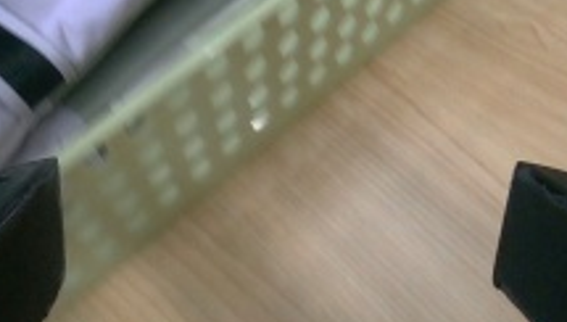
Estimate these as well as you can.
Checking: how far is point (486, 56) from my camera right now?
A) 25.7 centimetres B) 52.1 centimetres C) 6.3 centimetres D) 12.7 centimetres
A) 25.7 centimetres
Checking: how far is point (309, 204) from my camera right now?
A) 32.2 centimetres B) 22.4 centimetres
B) 22.4 centimetres
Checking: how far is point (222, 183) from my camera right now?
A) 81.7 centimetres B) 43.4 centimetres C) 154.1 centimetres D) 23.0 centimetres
D) 23.0 centimetres
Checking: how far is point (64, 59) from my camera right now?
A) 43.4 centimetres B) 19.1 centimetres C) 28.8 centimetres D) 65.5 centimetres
B) 19.1 centimetres
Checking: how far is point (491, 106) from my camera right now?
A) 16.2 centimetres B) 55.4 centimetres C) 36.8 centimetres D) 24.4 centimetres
D) 24.4 centimetres
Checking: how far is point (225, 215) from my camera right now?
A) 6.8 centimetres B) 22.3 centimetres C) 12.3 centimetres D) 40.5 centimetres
B) 22.3 centimetres
